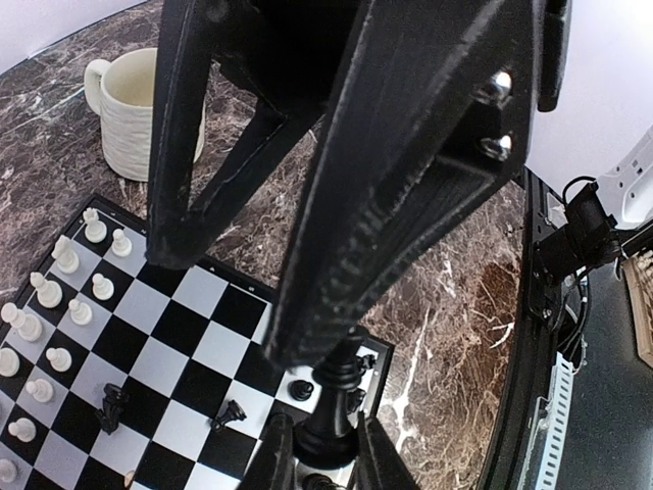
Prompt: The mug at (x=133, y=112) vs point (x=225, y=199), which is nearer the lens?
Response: Point (x=225, y=199), by the look of it.

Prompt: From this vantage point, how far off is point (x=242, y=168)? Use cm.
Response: Depth: 10 cm.

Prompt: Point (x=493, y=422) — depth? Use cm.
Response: It's 29 cm away.

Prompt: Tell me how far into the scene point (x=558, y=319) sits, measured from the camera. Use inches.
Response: About 15 in from the camera.

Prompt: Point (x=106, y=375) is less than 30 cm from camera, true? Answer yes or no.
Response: yes

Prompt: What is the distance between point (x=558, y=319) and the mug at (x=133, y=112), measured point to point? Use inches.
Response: Close to 20 in.

